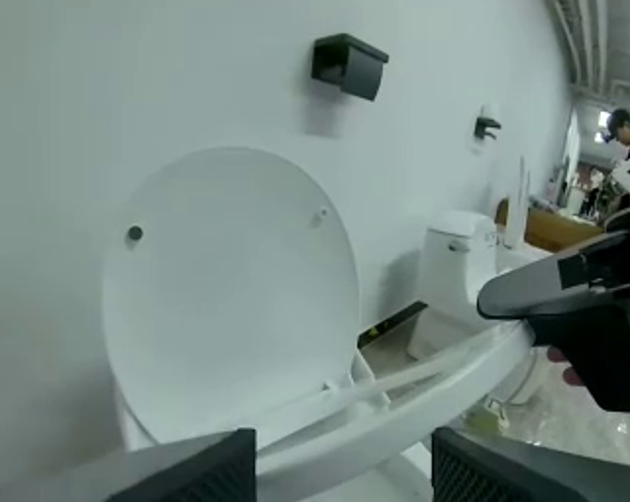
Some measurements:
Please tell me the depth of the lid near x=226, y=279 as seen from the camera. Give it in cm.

Depth: 37.4 cm.

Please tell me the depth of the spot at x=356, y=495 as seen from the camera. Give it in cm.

Depth: 42.4 cm.

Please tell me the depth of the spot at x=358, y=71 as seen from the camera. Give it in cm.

Depth: 66.5 cm.

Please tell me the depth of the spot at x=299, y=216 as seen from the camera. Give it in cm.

Depth: 42.2 cm.

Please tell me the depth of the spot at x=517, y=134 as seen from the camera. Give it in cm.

Depth: 195.4 cm.

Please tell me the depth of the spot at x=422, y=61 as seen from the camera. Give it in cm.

Depth: 96.5 cm.

